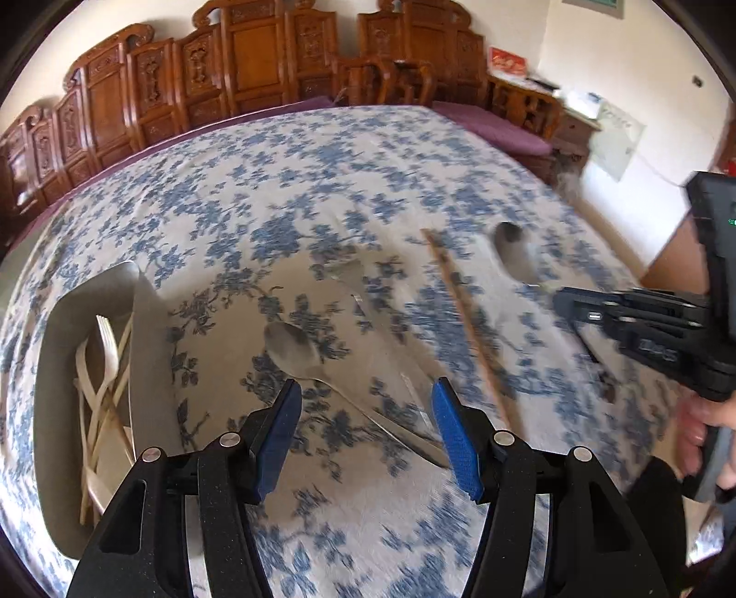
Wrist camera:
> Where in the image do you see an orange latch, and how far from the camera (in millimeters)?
The camera can't see the orange latch from here.
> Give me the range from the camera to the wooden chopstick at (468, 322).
roughly 208 millimeters
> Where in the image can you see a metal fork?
(351, 275)
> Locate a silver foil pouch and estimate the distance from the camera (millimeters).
I can't spot any silver foil pouch.
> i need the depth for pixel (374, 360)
roughly 186 millimeters
